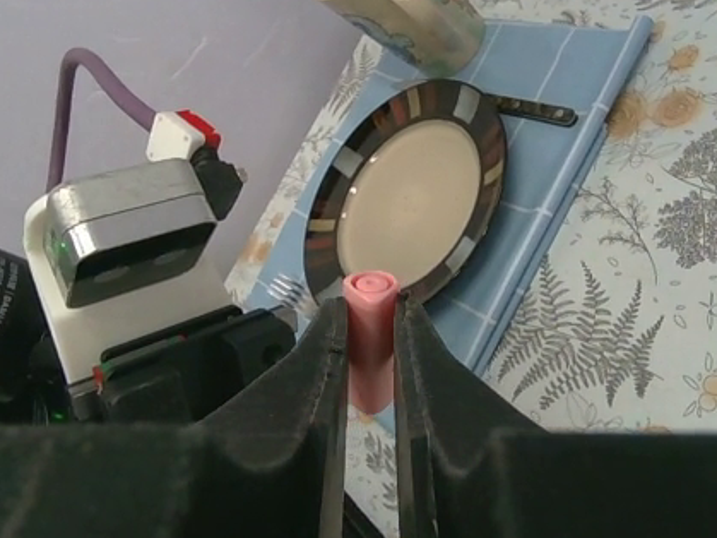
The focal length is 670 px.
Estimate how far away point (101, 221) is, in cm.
18.0
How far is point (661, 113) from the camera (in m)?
0.445
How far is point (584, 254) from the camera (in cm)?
44.2
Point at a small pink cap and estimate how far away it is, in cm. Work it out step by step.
Pixel: (370, 293)
Endpoints: (370, 271), (370, 413)
Apparent size = 413 - 271 = 142 px
Physical size: about 3.2 cm
Depth = focal length * physical size / apparent size = 670 * 3.2 / 142 = 15.1 cm
